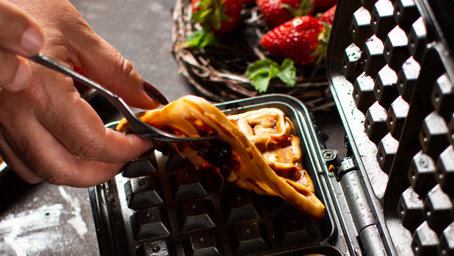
Tell me whether the spot at (x=450, y=22) is closer to the camera than the golden brown pastry at pixel (x=241, y=148).
Answer: yes
In this photo, does the strawberry at pixel (x=298, y=40) lie less than 0.2m from the point the shot was taken from?
Answer: no
Compute the depth of the spot at (x=218, y=206) in camera coordinates. Measure in metres.
Answer: 0.356m
Range to the spot at (x=55, y=44)? Measure in metres.
Answer: 0.315m
How far from the camera would you say the spot at (x=54, y=169) is? Measure in metres.
Answer: 0.318m
